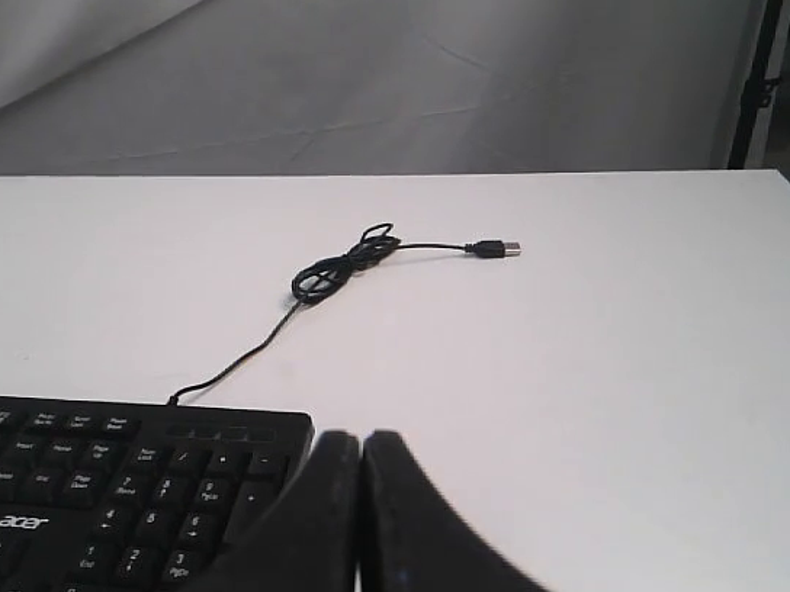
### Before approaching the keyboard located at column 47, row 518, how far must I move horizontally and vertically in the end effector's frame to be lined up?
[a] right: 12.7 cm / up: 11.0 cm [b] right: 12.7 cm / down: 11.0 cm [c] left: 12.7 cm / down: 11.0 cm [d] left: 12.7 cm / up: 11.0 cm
c

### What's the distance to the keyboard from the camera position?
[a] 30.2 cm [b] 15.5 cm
a

